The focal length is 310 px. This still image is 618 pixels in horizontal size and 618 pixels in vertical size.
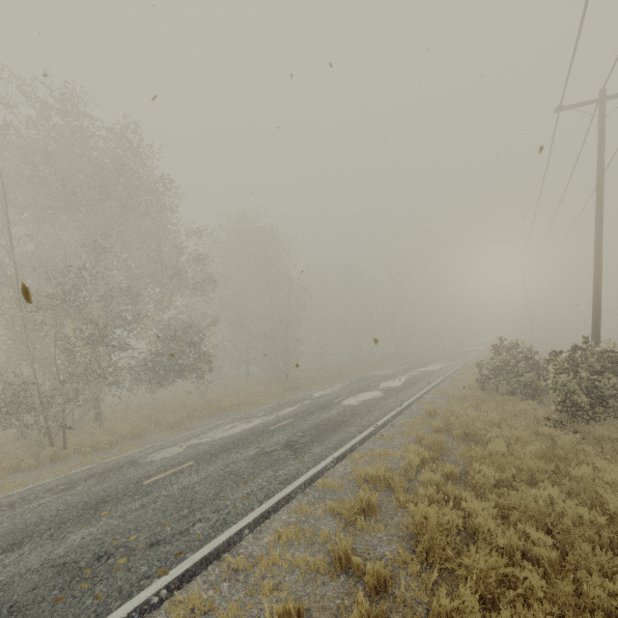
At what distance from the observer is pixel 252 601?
438 centimetres

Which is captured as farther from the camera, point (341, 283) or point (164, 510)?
point (341, 283)

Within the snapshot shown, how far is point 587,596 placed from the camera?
399 cm

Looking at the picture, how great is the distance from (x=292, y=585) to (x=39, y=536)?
205 inches

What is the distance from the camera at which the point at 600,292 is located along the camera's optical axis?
38.3 ft

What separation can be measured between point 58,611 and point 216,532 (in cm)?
232

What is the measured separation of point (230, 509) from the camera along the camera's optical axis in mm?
6559

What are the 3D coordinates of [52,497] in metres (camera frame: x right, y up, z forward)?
(-6.46, -4.76, 7.79)

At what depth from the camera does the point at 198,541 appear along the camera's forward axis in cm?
559

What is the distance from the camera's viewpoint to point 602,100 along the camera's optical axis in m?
11.8

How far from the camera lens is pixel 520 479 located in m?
6.83

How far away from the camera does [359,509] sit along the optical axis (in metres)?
6.16

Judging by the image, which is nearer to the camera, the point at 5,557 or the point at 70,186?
the point at 5,557

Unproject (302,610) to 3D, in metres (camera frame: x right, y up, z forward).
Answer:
(-0.08, -3.91, 4.00)

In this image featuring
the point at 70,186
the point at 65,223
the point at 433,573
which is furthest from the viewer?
the point at 65,223

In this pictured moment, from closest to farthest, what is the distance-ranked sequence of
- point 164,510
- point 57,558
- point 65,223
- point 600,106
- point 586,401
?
point 57,558
point 164,510
point 586,401
point 600,106
point 65,223

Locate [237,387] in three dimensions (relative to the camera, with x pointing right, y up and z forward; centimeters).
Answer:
(-597, -653, 2562)

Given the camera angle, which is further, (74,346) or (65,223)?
(65,223)

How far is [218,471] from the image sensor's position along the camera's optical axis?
845 cm

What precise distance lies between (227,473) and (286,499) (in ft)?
7.08

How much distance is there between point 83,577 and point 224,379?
2783 cm
